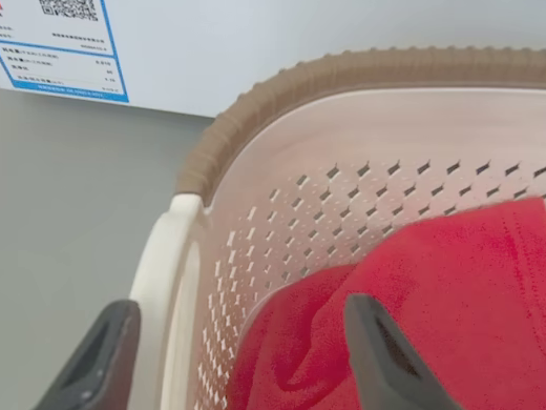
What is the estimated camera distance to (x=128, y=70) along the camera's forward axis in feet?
1.018

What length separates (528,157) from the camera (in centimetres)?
19.8

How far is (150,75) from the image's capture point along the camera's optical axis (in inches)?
12.15

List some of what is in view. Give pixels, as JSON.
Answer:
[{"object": "side wall", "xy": [163, 345]}]

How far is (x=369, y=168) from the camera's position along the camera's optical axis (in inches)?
7.71

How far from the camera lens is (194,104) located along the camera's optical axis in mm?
327

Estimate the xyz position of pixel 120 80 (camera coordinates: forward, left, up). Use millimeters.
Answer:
(318, 91, 73)

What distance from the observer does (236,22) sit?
266 mm

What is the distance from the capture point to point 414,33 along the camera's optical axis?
0.821ft

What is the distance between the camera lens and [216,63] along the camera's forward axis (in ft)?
0.958
